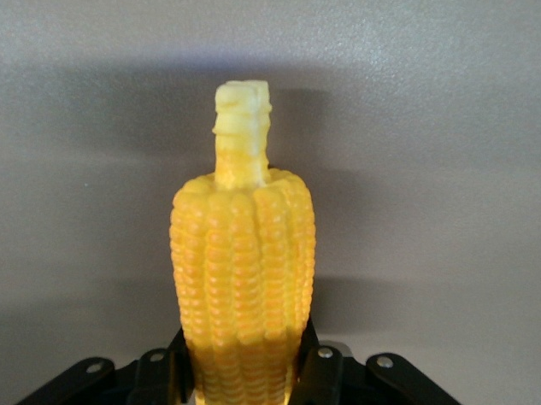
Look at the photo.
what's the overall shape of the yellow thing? a bumpy, rounded cylinder with a narrow stem
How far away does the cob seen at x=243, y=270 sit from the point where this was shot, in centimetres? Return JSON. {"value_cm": 10.0}
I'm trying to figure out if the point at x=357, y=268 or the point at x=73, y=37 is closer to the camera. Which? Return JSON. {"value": "point at x=73, y=37"}
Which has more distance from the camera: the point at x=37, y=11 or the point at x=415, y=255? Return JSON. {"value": "point at x=415, y=255"}
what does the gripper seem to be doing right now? it seems to be holding a toy-looking ear of corn between its black fingers.
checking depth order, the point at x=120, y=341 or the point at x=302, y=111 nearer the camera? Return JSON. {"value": "point at x=302, y=111"}
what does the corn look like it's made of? molded plastic or rubber, by the look of it
